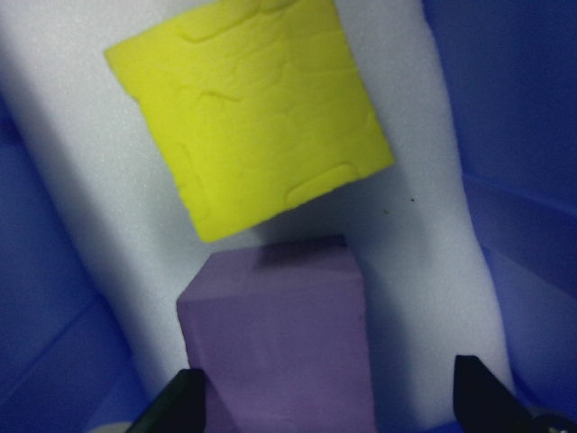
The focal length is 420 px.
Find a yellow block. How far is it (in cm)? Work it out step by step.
Position in the image: (247, 87)
Endpoints: (159, 145), (352, 61)
Apparent span = sqrt((352 - 159)^2 + (145 - 61)^2) = 210 px
True span: about 5.7 cm
Depth = focal length * true span / apparent span = 420 * 5.7 / 210 = 11.4 cm
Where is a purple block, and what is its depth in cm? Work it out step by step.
Position in the image: (271, 316)
Endpoints: (186, 349), (365, 333)
Apparent span = sqrt((365 - 186)^2 + (349 - 333)^2) = 180 px
True span: about 5.7 cm
Depth = focal length * true span / apparent span = 420 * 5.7 / 180 = 13.3 cm
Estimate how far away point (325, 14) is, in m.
0.108
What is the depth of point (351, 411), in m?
0.137
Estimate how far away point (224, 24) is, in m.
0.109
